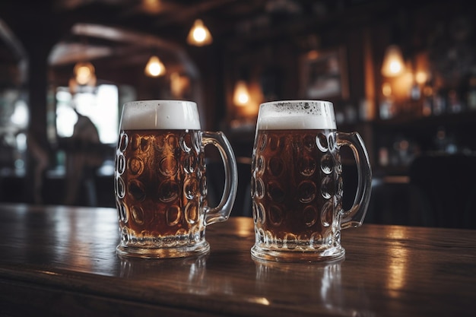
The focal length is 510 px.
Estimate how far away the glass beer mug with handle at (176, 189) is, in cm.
72.7
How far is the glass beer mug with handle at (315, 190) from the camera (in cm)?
69.5
